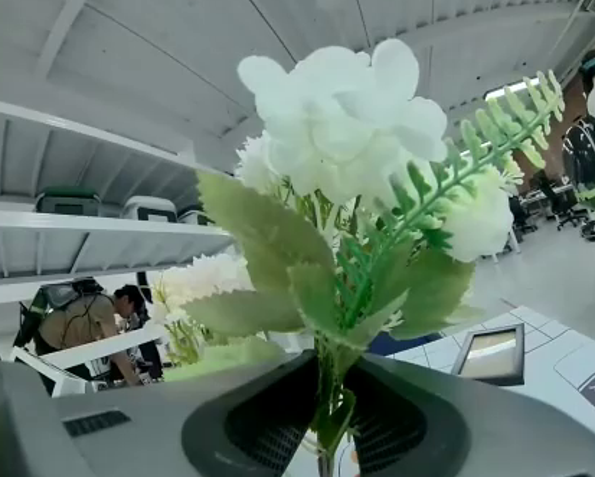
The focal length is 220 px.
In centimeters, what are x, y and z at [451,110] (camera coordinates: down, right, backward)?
(-230.0, 261.4, -291.1)

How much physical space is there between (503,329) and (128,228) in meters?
1.214

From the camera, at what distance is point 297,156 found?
0.334ft

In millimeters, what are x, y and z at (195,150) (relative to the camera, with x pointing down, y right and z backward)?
(-942, -1119, -2209)

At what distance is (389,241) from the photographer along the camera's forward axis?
9.2 cm

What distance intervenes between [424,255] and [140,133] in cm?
263.1

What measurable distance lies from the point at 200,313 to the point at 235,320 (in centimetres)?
1.9

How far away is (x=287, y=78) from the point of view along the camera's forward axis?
0.094 m

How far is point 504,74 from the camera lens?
79.28 inches

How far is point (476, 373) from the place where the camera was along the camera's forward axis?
23.2cm

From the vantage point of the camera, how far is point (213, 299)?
0.349 ft

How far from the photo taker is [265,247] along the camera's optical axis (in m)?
0.103

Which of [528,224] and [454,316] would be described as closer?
[454,316]

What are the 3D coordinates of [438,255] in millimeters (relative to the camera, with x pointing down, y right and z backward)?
(8, 68, -91)

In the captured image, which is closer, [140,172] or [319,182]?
[319,182]

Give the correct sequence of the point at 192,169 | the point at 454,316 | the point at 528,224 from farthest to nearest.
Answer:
the point at 528,224
the point at 192,169
the point at 454,316

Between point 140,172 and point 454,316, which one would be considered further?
point 140,172

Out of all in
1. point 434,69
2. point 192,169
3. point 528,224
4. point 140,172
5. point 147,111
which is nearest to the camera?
point 140,172

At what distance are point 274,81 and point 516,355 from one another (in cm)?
45.2

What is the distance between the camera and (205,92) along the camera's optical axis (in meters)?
1.844

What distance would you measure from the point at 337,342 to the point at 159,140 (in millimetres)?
2578

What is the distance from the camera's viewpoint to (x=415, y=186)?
0.293 feet

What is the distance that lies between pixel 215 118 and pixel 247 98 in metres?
0.417
